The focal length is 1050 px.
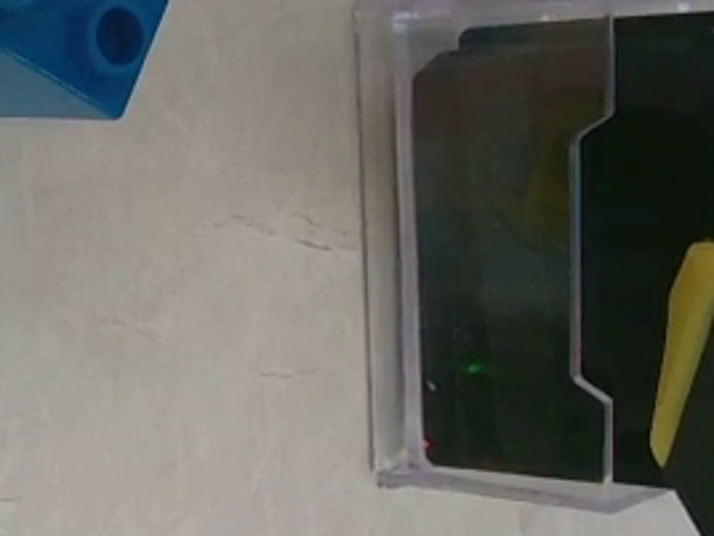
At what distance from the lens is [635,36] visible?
0.682 ft

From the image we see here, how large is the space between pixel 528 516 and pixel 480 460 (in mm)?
65

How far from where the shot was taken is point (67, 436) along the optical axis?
0.176 metres

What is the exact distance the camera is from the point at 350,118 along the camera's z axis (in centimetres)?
21.9

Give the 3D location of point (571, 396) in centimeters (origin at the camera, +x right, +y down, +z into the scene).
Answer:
(4.1, 2.5, 21.9)

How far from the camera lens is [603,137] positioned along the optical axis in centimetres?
21.1

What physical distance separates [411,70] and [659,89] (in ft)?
0.163

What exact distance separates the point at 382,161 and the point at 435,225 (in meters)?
0.018

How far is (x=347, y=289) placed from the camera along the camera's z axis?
225 millimetres

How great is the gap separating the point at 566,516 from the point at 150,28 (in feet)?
0.699

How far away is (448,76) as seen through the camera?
0.222 metres

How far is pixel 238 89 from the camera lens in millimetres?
195

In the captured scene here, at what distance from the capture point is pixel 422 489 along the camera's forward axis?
252 millimetres

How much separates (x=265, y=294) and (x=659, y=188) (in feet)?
0.253

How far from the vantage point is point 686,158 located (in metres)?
0.208

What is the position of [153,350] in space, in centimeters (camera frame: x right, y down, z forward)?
(-3.7, 1.5, 18.7)

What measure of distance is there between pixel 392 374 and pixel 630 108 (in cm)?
7.5

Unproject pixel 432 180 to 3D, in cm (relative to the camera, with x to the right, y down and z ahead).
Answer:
(1.5, -1.9, 22.6)
